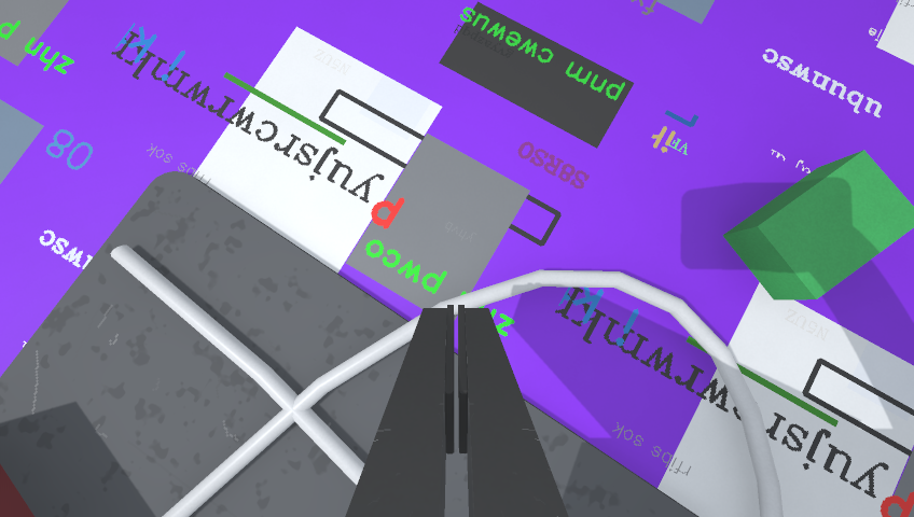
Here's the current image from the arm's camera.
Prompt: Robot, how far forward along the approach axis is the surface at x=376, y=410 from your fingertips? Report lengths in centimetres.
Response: Still 1.8 centimetres.

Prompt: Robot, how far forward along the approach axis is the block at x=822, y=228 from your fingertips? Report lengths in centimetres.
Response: Still 3.6 centimetres.

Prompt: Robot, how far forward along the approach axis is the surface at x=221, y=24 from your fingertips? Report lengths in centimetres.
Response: Still 9.8 centimetres.

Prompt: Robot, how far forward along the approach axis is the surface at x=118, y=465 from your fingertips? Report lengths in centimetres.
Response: Still 1.0 centimetres.

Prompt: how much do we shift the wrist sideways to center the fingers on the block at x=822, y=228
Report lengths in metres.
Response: For the block at x=822, y=228: 0.112 metres to the right.

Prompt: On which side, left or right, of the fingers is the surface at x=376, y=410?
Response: It's left for the surface at x=376, y=410.

